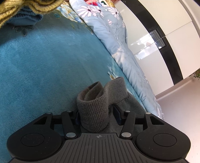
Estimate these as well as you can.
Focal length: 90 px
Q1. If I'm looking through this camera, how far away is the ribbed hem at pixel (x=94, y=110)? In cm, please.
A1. Depth: 11 cm.

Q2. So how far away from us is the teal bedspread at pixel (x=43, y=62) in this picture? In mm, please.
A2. Maybe 135 mm.

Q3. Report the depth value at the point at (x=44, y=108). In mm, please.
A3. It's roughly 104 mm from the lens.

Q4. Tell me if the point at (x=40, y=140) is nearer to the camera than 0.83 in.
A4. no

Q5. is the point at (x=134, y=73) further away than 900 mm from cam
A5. no

